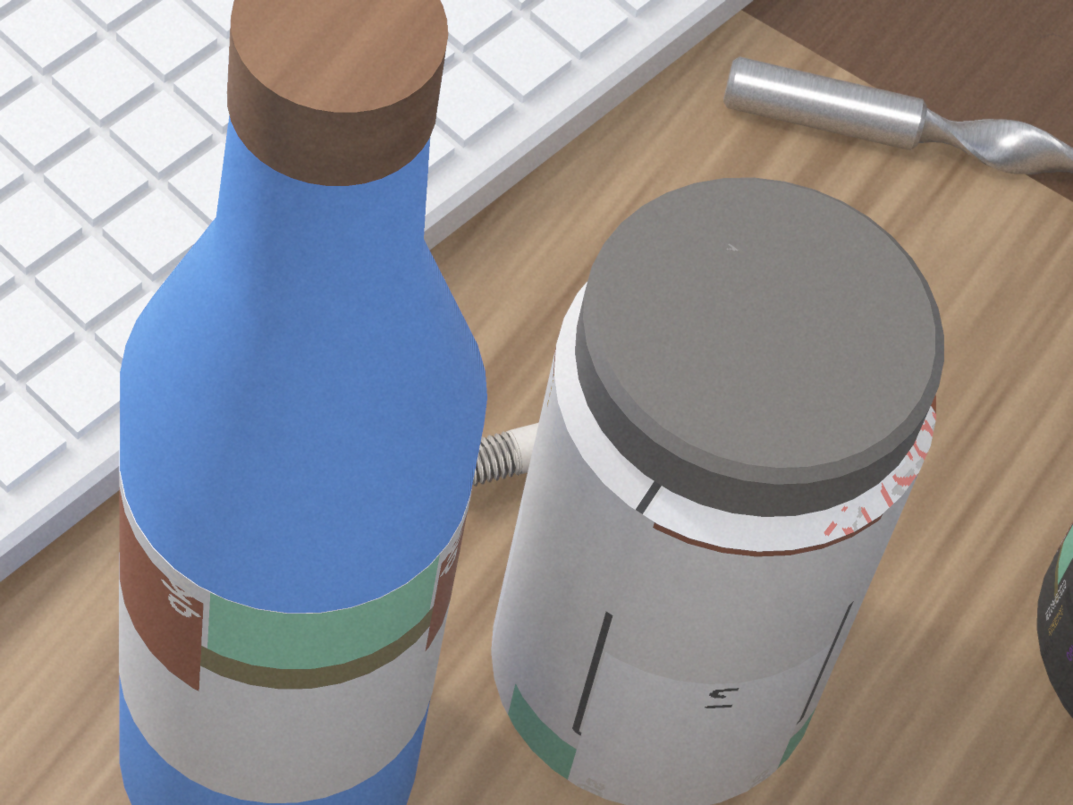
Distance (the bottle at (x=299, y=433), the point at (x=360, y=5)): 76 mm
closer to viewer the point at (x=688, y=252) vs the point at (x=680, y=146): the point at (x=688, y=252)
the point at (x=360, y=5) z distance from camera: 421 mm
